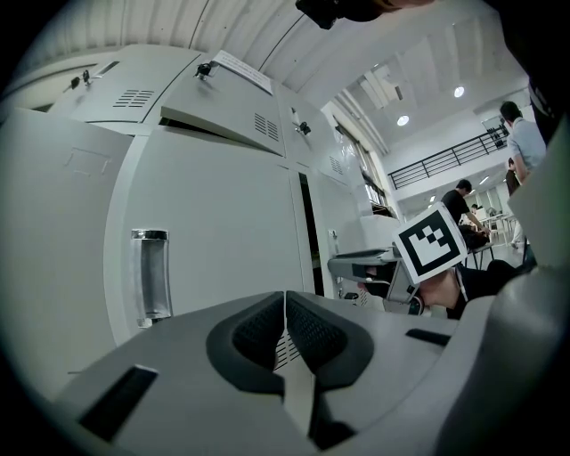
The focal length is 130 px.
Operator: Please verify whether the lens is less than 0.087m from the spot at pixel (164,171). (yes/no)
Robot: no
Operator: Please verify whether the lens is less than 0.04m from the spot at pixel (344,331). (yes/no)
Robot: no
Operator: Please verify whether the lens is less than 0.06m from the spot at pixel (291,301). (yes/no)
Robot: no
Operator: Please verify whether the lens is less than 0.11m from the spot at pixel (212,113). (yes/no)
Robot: no
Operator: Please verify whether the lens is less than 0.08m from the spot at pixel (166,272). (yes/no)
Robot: no
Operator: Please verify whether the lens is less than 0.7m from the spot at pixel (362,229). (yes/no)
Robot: yes
